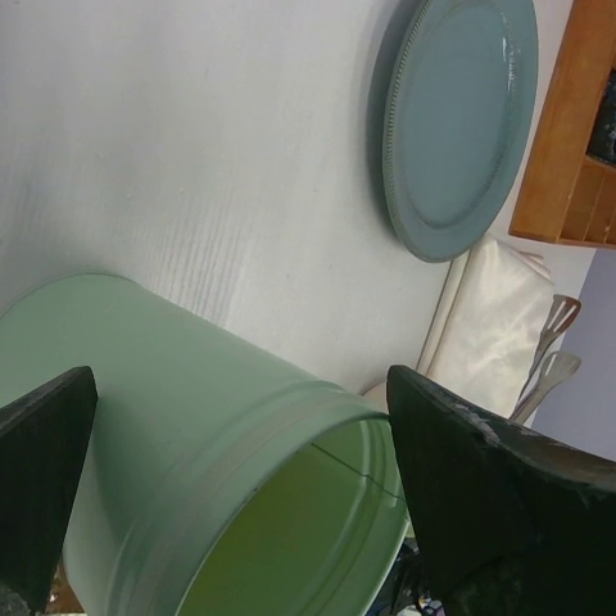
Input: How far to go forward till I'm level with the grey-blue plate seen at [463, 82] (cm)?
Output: About 29.6 centimeters
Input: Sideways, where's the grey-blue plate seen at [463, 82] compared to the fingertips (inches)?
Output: Right: 6.8 inches
